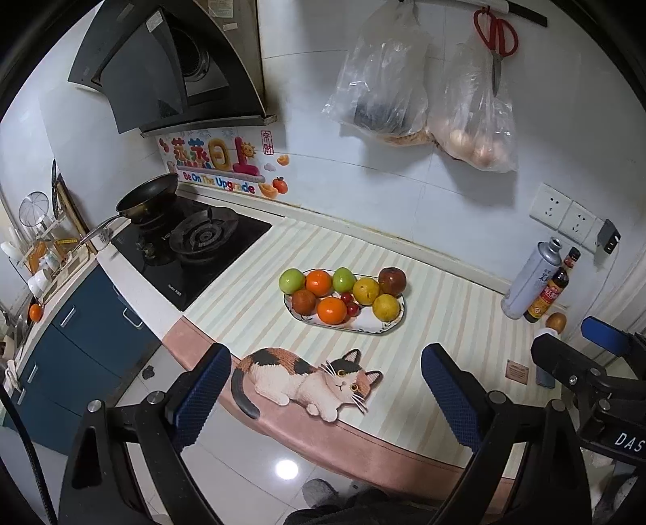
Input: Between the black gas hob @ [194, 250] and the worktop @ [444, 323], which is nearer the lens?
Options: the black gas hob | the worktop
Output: the worktop
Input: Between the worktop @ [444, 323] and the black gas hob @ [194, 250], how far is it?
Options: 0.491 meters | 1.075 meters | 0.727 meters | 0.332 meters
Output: 0.727 meters
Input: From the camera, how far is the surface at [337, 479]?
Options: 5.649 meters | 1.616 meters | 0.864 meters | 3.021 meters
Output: 0.864 meters
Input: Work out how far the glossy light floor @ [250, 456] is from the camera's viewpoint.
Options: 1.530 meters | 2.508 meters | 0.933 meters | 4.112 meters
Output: 0.933 meters
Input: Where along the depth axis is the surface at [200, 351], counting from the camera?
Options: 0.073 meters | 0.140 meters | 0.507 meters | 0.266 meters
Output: 0.507 meters
